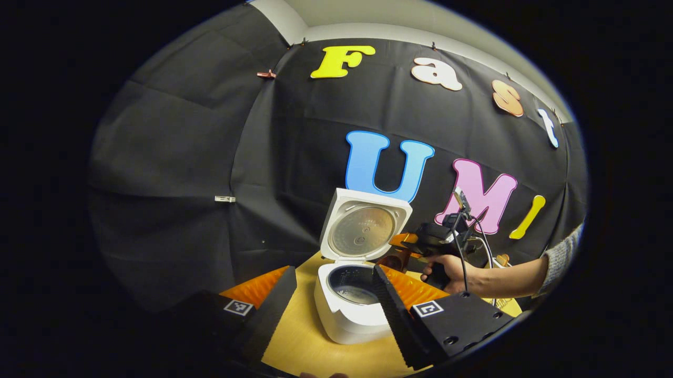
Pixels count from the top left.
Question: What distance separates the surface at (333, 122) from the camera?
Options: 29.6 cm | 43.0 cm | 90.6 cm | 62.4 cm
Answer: 62.4 cm

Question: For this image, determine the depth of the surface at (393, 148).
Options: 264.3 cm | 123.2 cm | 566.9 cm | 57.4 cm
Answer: 57.4 cm

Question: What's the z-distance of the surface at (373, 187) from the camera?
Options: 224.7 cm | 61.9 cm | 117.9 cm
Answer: 61.9 cm

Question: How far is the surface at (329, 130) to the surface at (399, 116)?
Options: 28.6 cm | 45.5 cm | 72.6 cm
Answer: 28.6 cm

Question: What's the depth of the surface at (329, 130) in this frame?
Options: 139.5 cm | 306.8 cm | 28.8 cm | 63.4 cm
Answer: 63.4 cm

